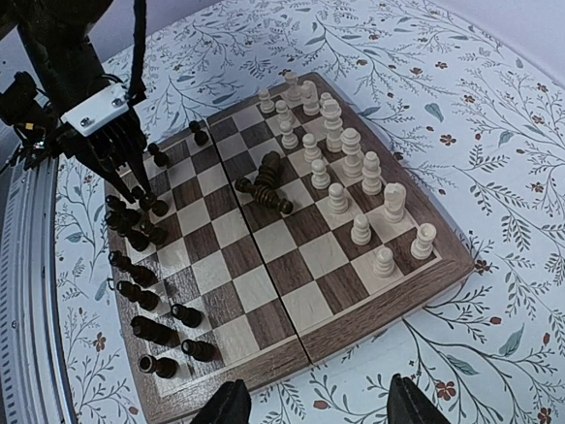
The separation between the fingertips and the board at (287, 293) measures 0.15 m.
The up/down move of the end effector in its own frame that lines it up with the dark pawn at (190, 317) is 0.07 m down.
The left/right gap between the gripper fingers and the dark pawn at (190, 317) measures 0.09 m left.
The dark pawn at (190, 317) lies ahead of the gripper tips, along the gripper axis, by 0.12 m.
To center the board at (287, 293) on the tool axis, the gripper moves 0.02 m left and 0.06 m down.
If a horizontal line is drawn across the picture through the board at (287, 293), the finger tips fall below it.
